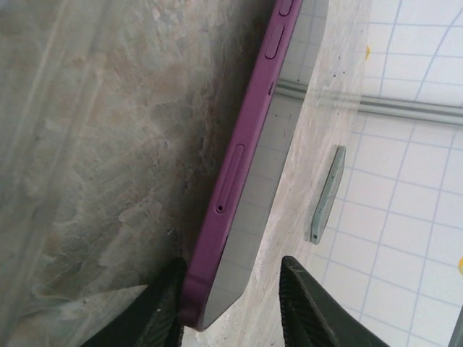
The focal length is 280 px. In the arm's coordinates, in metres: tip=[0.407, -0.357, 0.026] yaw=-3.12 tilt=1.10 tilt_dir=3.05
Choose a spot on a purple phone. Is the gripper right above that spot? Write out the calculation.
Purple phone: at (213, 281)
Where the gripper would land: (191, 254)
Error right in the picture ≈ -0.014 m, after correcting for the viewing angle (in raw pixels, the point is right of the landing spot)
Error up in the picture ≈ 0.012 m, after correcting for the viewing angle (in raw pixels, the point is below the landing spot)
Picture right, in the arm's axes = (cos(yaw), sin(yaw)) = (cos(-3.12), sin(-3.12)) = (-1.000, -0.022)
Picture up, in the arm's axes = (-sin(yaw), cos(yaw)) = (0.022, -1.000)
Move = error right * picture right + error up * picture up = -0.014 * (-1.000, -0.022) + 0.012 * (0.022, -1.000) = (0.014, -0.012) m
Goal = tip + move = (0.407, -0.357) + (0.014, -0.012) = (0.421, -0.369) m
Distance to move = sqrt(0.014^2 + (-0.012)^2) = 0.018 m
Lined up (within 0.02 m)? 0.018 < 0.02, so yes
